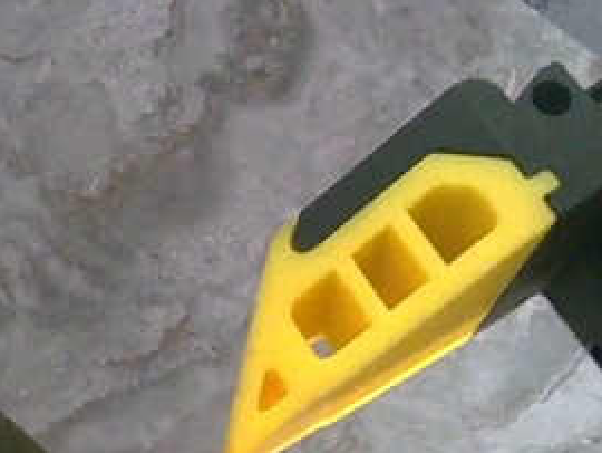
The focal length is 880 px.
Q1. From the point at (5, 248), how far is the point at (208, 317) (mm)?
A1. 80 mm

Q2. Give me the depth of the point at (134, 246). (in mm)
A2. 335 mm

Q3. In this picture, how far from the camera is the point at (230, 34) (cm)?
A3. 43.2 cm

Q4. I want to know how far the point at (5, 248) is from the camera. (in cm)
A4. 30.8 cm

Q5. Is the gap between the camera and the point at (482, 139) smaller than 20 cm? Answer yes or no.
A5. Yes

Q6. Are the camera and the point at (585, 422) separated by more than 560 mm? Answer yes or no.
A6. No

